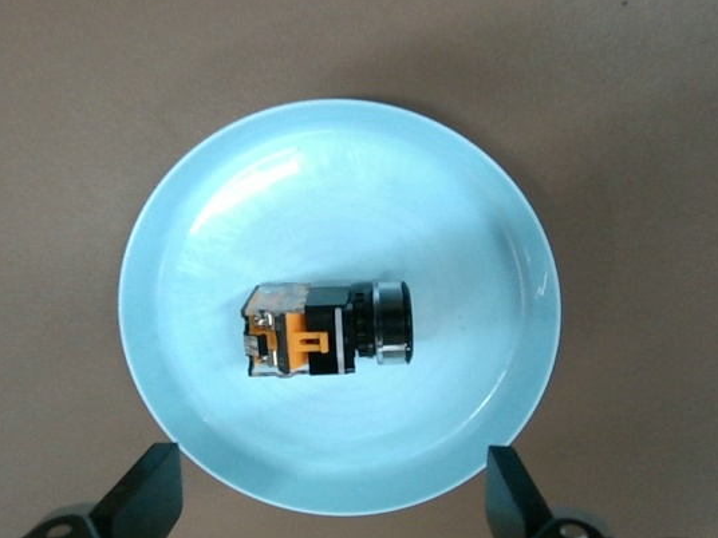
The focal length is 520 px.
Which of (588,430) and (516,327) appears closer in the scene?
(516,327)

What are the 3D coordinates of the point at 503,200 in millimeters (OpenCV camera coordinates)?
(58, -27, 207)

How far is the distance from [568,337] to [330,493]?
0.442 ft

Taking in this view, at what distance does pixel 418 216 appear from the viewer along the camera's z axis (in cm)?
21.9

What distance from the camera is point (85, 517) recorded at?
0.11 meters

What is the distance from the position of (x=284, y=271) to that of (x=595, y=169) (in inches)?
5.50

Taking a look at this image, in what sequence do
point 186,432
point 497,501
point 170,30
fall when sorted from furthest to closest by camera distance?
point 186,432
point 170,30
point 497,501

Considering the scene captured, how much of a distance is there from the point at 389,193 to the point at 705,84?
13.5cm

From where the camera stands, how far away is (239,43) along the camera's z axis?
20.9cm

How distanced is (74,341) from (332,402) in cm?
12.5

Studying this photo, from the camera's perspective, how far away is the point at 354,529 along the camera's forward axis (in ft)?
0.88

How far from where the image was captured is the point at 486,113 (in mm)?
213

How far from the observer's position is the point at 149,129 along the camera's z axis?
0.22m

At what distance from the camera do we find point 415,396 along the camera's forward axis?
242 millimetres

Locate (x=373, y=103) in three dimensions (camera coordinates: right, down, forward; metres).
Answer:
(0.005, -0.062, 0.196)

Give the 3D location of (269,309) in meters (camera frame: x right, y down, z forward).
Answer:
(-0.035, 0.016, 0.202)

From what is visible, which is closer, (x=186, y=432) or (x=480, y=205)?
(x=480, y=205)

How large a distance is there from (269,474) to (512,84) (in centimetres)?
20.7

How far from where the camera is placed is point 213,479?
262 millimetres

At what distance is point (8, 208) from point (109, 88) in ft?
0.23

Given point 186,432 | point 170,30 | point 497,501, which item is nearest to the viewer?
point 497,501

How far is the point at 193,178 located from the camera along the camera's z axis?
21.1 cm

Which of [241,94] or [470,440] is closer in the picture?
[241,94]
